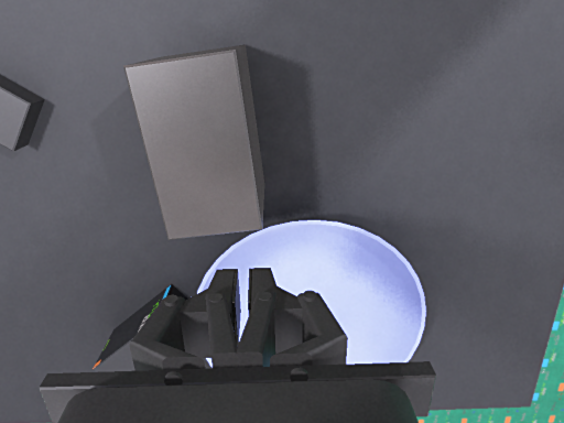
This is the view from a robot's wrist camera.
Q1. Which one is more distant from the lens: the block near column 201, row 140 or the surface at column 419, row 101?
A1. Of the block near column 201, row 140 and the surface at column 419, row 101, the more remote from the camera is the surface at column 419, row 101.

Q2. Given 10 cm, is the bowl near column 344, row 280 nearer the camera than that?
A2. no

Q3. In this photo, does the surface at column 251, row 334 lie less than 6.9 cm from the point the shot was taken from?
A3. no

